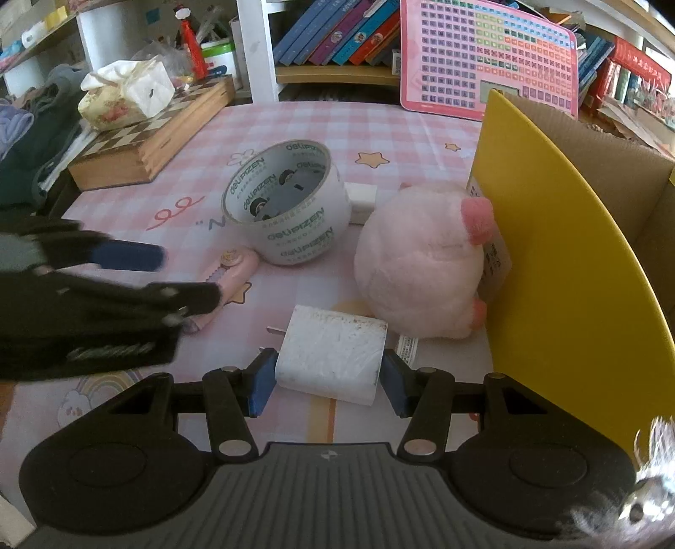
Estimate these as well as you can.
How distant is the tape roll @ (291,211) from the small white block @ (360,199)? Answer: 3.0 inches
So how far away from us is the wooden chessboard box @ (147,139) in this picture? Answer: 11.6 inches
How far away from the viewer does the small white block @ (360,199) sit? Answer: 9.2 inches
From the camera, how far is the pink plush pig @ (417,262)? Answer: 5.5 inches
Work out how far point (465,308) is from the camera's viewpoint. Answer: 6.0 inches
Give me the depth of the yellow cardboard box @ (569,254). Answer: 3.9 inches
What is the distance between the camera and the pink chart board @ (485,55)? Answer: 13.4 inches
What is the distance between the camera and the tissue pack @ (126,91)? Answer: 11.1 inches
